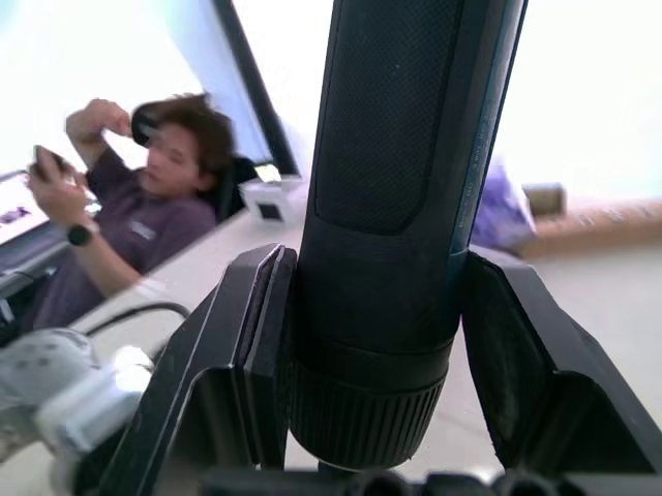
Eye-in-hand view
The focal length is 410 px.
Measured in 3D, the distance from pixel (66, 413) to pixel (98, 288) is 71.9 centimeters.
Measured from the camera, pixel (50, 186) is 74.0 centimeters away.
Measured point to point, pixel (278, 291) and pixel (50, 186) are 84.8 centimeters apart.
